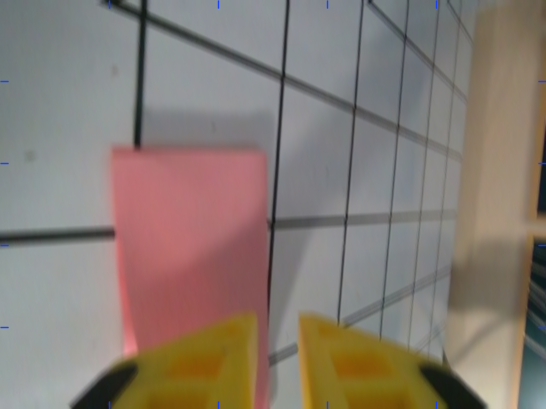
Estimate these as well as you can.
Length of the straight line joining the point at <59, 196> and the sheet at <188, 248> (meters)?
0.069

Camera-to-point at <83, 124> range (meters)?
0.139

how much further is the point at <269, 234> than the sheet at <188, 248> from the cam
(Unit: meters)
0.048

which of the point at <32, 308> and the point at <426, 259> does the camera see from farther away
point at <426, 259>

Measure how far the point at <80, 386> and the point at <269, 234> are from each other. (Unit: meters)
0.132

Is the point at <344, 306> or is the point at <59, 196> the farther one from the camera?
point at <344, 306>

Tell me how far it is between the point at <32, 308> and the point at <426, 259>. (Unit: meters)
0.487

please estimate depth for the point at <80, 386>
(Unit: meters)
0.147

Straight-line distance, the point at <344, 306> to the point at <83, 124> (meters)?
0.265

